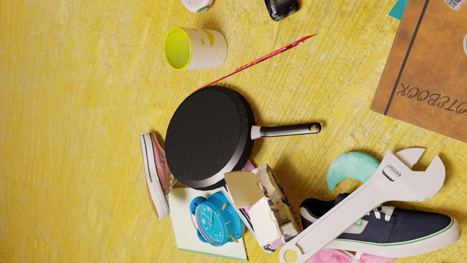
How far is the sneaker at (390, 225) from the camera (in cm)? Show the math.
Opposite edges: (299, 213), (459, 236)
Physical size across the view ~ 25.2 cm
Size in the image = sqrt((459 - 299)**2 + (236 - 213)**2) = 162 px
Focal length ~ 330 px
Depth = focal length * physical size / size in the image = 330 * 25.2 / 162 = 51.3 cm
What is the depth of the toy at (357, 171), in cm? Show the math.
Opposite edges: (326, 176), (380, 163)
Physical size across the view ~ 9.2 cm
Size in the image = sqrt((380 - 326)**2 + (176 - 163)**2) = 56 px
Depth = focal length * physical size / size in the image = 330 * 9.2 / 56 = 54.2 cm
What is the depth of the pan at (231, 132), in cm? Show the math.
Opposite edges: (194, 188), (315, 122)
Physical size across the view ~ 27.5 cm
Size in the image = sqrt((315 - 194)**2 + (188 - 122)**2) = 138 px
Depth = focal length * physical size / size in the image = 330 * 27.5 / 138 = 65.8 cm
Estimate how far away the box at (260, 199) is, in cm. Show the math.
Opposite edges: (236, 171), (271, 244)
Physical size across the view ~ 14.1 cm
Size in the image = sqrt((271 - 236)**2 + (244 - 171)**2) = 81 px
Depth = focal length * physical size / size in the image = 330 * 14.1 / 81 = 57.4 cm
